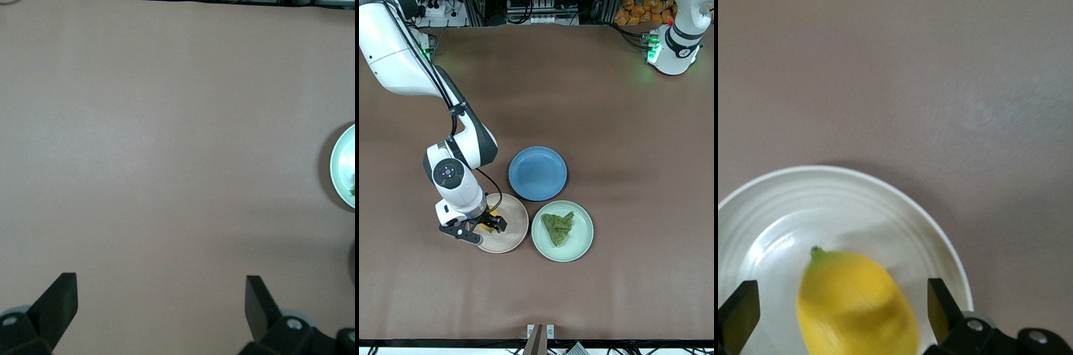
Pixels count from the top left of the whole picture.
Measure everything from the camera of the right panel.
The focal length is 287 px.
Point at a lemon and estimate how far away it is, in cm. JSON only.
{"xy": [853, 307], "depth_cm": 15.7}
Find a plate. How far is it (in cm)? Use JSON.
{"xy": [846, 199], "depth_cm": 19.1}
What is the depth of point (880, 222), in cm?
18.7
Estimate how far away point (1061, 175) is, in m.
0.186
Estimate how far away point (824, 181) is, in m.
0.190
